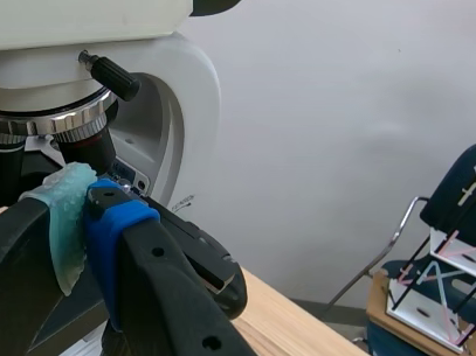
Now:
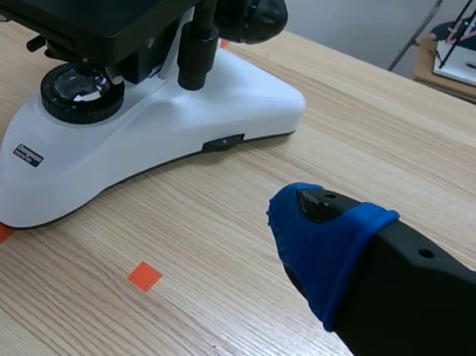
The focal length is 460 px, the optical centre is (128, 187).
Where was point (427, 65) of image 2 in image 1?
[380, 304]
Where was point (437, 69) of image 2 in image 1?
[391, 310]
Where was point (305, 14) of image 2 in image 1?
[266, 222]
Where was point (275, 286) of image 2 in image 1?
out of view
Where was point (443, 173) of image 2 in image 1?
out of view
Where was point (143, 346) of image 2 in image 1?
out of view
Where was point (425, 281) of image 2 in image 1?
on the gripper
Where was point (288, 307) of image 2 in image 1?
out of view
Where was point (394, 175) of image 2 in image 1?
out of view
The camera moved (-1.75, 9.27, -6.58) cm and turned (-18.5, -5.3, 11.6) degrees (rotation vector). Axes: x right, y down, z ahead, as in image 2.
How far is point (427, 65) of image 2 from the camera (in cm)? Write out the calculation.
Same point in image 1: (380, 304)
Lens distortion: too large to triangulate
Estimated depth ≈ 107.4 cm
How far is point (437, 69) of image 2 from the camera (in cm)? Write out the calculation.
Same point in image 1: (391, 310)
Lens distortion: too large to triangulate
Estimated depth ≈ 103.3 cm
